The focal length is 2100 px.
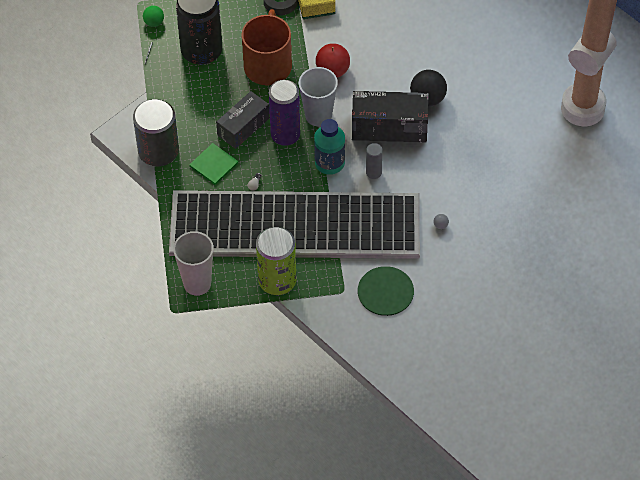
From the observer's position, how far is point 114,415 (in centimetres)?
425.4

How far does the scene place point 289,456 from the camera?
4201mm

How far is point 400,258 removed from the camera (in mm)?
3626

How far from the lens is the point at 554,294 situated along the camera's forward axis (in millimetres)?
3587

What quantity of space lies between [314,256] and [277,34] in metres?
0.461

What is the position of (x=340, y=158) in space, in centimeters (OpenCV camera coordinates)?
(3.6, -14.4, 369.5)

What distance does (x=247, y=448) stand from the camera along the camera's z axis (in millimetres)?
4211

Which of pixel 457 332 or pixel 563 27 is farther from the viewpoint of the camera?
pixel 563 27

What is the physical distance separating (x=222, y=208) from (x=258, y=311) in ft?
2.447

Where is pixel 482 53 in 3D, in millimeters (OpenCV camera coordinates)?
(300, -344, 3867)

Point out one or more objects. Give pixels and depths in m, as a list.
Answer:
- coaster (385,291): 3.588 m
- can (156,132): 3.646 m

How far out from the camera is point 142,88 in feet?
15.412

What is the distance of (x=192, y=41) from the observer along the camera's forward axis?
3796mm

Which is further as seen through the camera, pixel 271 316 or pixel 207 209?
pixel 271 316

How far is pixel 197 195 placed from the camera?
3682 mm

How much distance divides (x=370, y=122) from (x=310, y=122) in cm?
12.4

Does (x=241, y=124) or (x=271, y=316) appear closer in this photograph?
(x=241, y=124)

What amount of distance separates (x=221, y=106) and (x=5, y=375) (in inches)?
33.86
